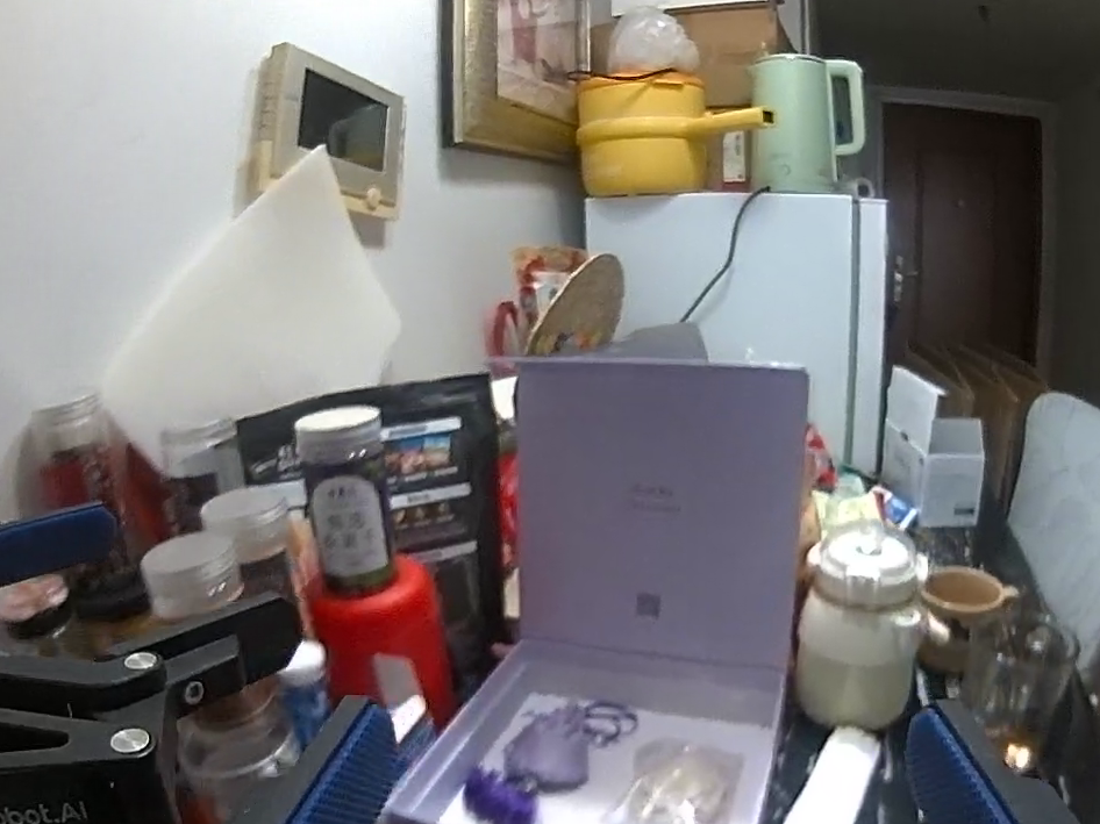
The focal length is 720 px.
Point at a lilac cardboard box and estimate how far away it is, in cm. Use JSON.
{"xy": [657, 472], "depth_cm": 53.1}
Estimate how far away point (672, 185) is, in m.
1.109
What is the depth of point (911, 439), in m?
0.978
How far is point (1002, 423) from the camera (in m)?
1.105
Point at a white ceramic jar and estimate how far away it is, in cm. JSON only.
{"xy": [864, 620], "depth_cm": 50.3}
